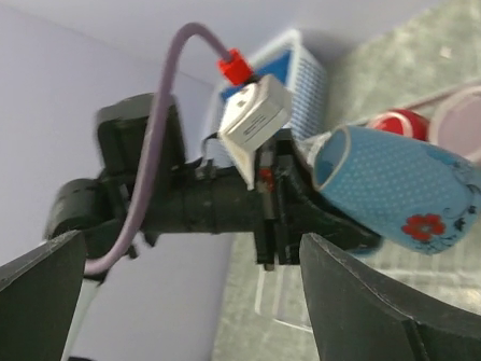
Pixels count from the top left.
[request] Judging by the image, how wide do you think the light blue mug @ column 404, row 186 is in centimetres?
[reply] 7.2
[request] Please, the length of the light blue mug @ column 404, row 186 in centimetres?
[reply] 12.1
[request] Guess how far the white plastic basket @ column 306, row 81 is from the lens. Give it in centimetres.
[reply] 74.6
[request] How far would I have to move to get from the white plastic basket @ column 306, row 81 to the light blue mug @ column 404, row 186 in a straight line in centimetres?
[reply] 48.9
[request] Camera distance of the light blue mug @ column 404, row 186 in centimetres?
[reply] 29.6
